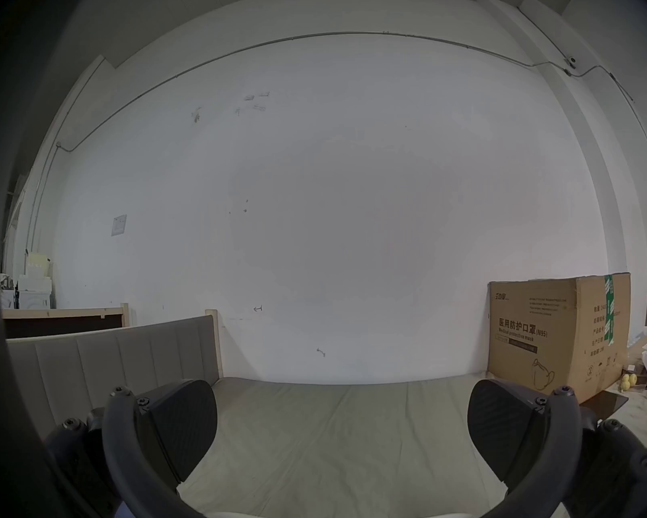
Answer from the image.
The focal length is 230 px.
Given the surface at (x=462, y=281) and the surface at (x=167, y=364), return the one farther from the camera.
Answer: the surface at (x=462, y=281)
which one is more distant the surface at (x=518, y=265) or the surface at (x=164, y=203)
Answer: the surface at (x=164, y=203)
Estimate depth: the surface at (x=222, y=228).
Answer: roughly 1248 millimetres
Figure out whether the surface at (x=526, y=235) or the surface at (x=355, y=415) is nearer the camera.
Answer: the surface at (x=355, y=415)
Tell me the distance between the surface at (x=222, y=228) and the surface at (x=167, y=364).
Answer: roughly 793 millimetres
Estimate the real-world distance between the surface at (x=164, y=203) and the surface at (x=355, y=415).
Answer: roughly 1697 millimetres
